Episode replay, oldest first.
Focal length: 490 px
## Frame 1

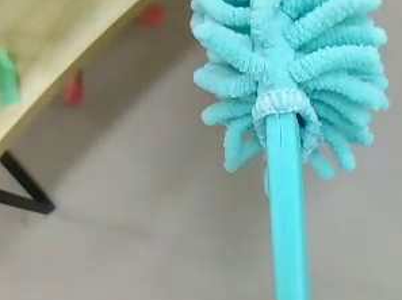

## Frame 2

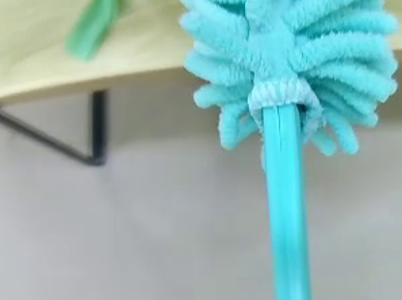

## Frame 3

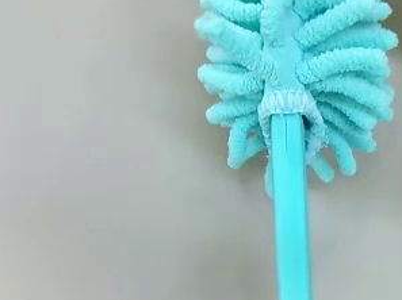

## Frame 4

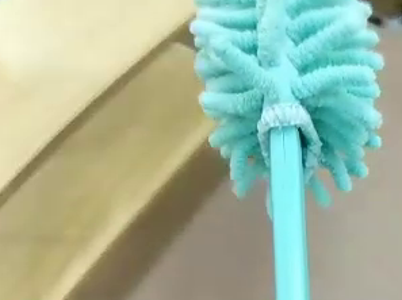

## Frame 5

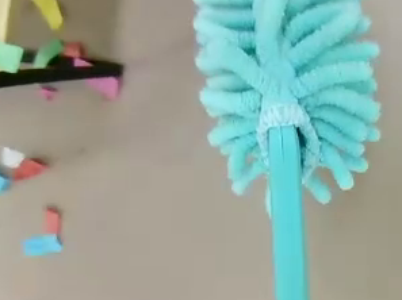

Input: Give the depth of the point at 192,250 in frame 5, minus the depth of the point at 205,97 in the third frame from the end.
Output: 18.6 centimetres
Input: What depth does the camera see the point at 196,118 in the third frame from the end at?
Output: 26.1 centimetres
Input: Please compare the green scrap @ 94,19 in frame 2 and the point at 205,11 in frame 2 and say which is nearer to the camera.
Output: the point at 205,11 in frame 2
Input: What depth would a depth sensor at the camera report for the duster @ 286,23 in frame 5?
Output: 16.0 centimetres
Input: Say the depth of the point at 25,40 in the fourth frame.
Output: 42.1 centimetres
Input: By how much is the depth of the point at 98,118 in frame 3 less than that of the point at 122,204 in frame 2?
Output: 11.1 centimetres
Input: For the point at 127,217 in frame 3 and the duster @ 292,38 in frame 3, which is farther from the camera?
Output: the point at 127,217 in frame 3
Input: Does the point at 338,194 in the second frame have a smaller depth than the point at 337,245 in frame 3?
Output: no
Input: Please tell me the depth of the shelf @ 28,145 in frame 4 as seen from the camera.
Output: 34.5 centimetres
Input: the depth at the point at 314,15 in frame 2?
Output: 13.4 centimetres
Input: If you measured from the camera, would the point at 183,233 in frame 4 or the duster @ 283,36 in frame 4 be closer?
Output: the duster @ 283,36 in frame 4
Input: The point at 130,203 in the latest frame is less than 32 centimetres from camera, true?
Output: no
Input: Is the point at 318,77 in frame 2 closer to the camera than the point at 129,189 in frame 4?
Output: yes
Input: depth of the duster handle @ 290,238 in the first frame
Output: 12.9 centimetres
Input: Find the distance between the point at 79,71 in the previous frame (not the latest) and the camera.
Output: 38.7 centimetres
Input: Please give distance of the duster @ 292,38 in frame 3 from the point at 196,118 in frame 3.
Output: 11.9 centimetres
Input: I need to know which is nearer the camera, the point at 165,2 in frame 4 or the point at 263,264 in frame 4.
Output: the point at 165,2 in frame 4
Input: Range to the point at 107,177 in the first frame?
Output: 46.0 centimetres
